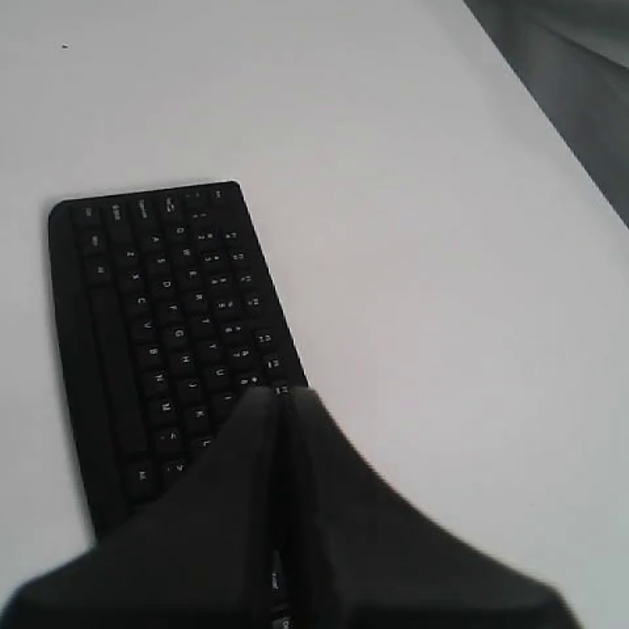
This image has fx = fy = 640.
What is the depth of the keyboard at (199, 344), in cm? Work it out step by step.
Real size ≈ 14.8 cm
Endpoints: (63, 373), (287, 327)
Size in pixels = √((287 - 63)² + (373 - 327)²) = 229 px
Depth = focal length · real size / size in pixels = 640 · 14.8 / 229 = 41.4 cm
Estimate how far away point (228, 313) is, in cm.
43.7
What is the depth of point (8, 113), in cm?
51.3
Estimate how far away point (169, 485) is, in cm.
37.1
